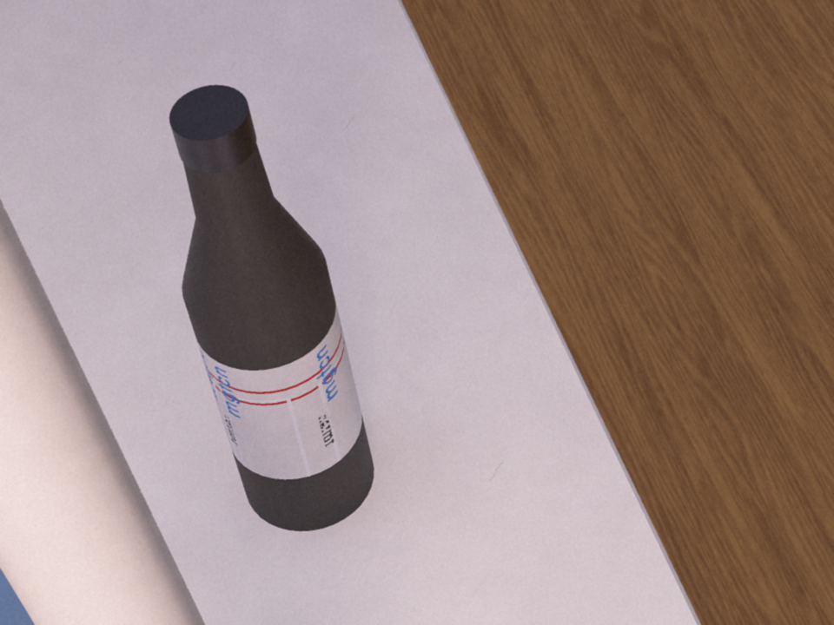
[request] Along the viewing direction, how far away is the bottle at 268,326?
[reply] Around 79.9 centimeters.
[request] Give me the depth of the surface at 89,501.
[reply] I'd estimate 52.2 centimeters.
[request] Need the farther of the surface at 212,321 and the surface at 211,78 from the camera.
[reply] The surface at 211,78 is further away.
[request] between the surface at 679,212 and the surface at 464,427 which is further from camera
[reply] The more distant is the surface at 679,212.
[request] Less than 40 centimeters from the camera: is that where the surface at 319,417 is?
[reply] No.
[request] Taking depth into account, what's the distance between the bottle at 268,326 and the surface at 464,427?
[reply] Roughly 16.2 centimeters.
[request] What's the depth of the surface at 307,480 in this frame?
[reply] 87.5 centimeters.
